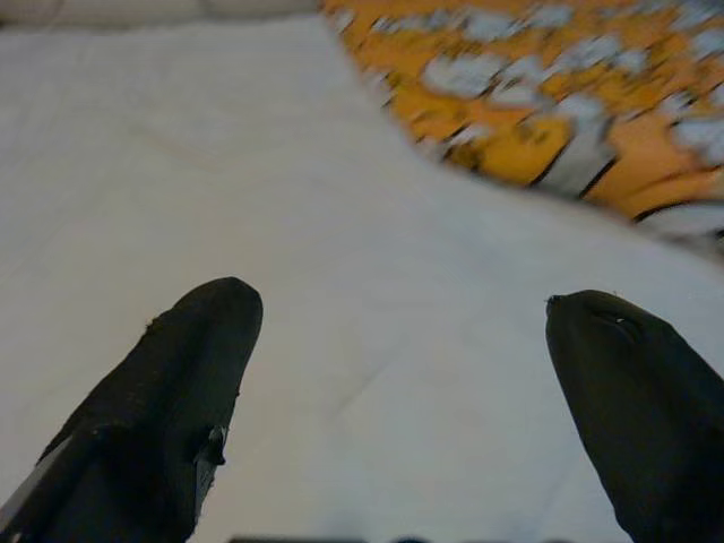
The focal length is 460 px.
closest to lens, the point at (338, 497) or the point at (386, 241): point at (338, 497)
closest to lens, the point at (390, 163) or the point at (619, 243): point at (619, 243)
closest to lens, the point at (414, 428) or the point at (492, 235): point at (414, 428)
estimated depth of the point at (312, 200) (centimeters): 45.4
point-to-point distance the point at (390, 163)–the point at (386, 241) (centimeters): 13.7
